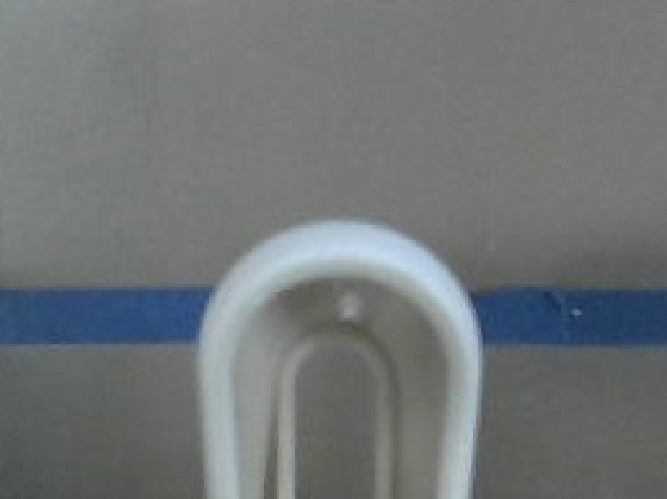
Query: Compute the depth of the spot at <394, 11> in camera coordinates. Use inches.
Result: Approximately 7.8 inches
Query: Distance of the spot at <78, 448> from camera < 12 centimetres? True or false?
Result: False
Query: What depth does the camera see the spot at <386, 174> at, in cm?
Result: Approximately 20.0 centimetres
